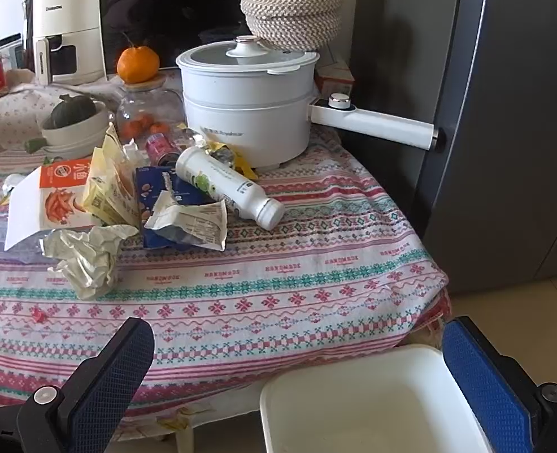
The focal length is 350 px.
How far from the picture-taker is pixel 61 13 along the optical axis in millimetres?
586

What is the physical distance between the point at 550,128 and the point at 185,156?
1.955ft

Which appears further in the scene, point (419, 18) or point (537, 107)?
point (419, 18)

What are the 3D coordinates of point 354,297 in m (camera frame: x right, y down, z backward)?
(0.080, 0.076, -0.359)

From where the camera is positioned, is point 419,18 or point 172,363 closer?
point 172,363

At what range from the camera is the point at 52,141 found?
0.55 metres

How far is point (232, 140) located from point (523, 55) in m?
0.46

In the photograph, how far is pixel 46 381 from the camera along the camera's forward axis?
0.27 m

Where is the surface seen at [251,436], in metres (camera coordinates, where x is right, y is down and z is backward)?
(-0.050, 0.354, -0.512)

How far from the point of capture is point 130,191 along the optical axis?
0.45m

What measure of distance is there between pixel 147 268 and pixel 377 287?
0.871ft

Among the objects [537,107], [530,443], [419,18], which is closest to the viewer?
[530,443]

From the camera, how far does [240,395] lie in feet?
1.12

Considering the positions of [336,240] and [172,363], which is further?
[336,240]

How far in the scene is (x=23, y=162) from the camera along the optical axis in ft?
1.95

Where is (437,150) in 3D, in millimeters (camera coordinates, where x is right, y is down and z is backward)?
(252, -122, -504)

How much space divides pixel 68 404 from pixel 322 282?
0.33 metres

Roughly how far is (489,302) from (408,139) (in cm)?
50.4

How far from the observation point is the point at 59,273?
37.8 cm

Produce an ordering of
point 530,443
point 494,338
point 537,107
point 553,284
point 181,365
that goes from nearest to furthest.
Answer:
point 530,443 < point 181,365 < point 537,107 < point 494,338 < point 553,284

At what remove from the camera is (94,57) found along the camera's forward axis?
689 mm

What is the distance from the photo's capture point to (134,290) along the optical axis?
368 mm

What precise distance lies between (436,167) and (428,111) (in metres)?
0.10
